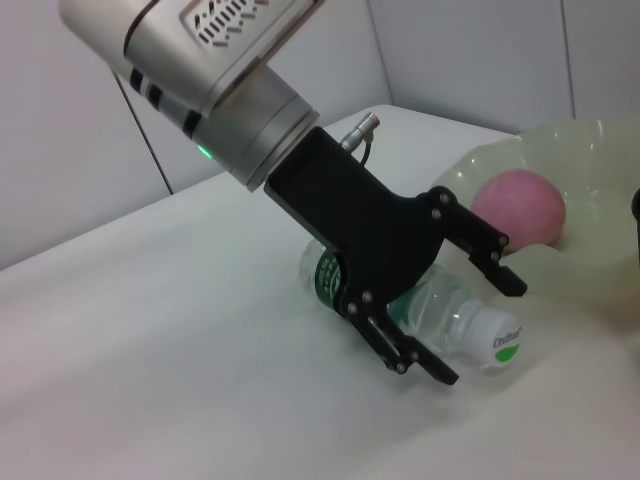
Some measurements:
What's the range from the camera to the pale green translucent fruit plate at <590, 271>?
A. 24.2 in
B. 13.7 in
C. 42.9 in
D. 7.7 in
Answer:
B
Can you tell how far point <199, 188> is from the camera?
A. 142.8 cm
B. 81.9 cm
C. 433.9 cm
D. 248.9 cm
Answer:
B
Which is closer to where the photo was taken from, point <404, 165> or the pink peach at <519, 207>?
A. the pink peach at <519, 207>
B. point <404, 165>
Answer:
A
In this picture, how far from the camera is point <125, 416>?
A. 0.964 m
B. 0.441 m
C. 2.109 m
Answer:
B
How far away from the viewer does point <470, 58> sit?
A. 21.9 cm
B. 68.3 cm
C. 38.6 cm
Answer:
B
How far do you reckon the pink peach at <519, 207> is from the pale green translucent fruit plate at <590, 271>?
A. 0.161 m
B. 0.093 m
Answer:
B
